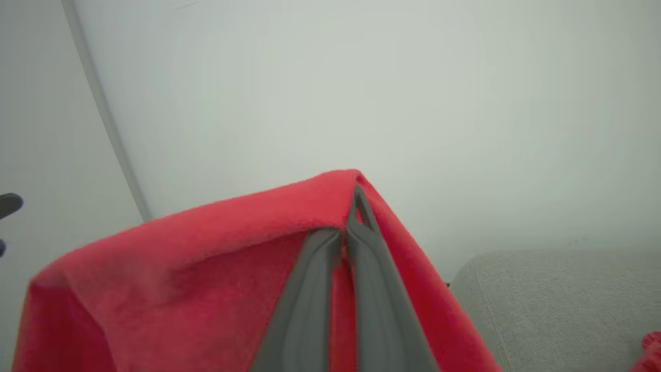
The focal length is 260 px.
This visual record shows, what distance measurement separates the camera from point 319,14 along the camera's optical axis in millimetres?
524

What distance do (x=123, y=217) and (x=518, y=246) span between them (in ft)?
3.696

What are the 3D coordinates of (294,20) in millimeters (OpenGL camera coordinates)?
(-76, 350, -540)

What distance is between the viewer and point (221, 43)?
59.2 centimetres

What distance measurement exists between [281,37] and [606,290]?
689 millimetres

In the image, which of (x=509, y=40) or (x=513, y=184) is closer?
(x=509, y=40)

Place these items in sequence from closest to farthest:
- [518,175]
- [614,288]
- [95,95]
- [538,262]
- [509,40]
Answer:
[614,288] → [538,262] → [509,40] → [518,175] → [95,95]

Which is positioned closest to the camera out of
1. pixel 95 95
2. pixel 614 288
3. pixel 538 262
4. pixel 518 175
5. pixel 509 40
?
pixel 614 288

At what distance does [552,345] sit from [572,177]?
443 mm

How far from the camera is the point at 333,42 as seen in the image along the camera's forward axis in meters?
0.541

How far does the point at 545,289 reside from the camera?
32.6cm

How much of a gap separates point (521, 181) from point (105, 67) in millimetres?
1101

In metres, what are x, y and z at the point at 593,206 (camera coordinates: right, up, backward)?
(0.590, -0.047, -0.556)

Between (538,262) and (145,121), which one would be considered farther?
(145,121)

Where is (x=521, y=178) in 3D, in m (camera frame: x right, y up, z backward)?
(0.427, 0.016, -0.567)

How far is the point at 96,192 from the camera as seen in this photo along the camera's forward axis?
711 mm

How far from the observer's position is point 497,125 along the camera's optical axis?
532mm

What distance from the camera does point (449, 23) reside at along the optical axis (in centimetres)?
47.7

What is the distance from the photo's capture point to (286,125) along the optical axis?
0.641 metres

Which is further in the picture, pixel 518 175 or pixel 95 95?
pixel 95 95

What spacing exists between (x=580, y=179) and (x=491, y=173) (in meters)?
0.182

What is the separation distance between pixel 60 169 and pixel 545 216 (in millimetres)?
1198

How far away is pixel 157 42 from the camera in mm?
623
